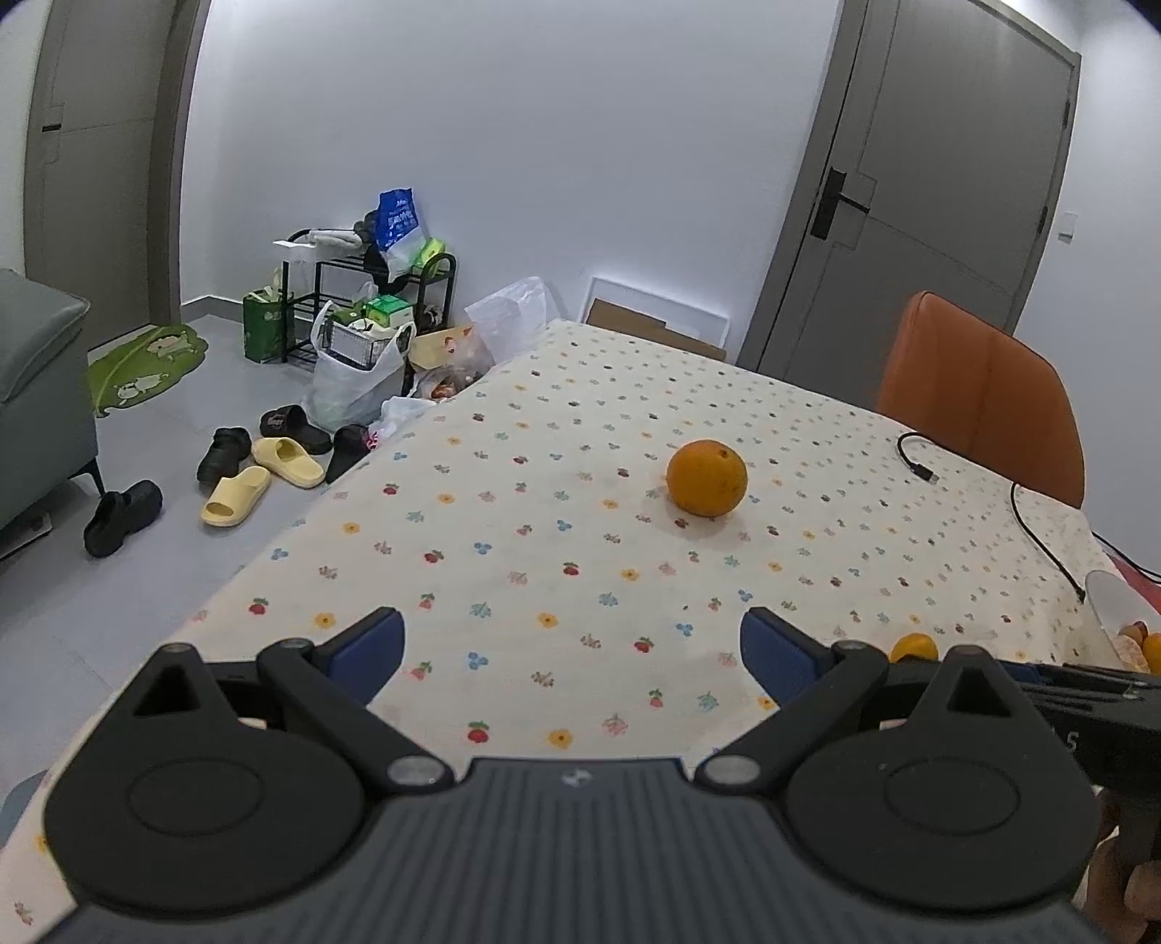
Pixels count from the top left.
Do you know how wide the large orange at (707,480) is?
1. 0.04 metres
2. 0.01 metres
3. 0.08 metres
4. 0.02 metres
1. 0.04 metres
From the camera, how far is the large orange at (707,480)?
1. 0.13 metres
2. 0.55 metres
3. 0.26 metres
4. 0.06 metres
3. 0.26 metres
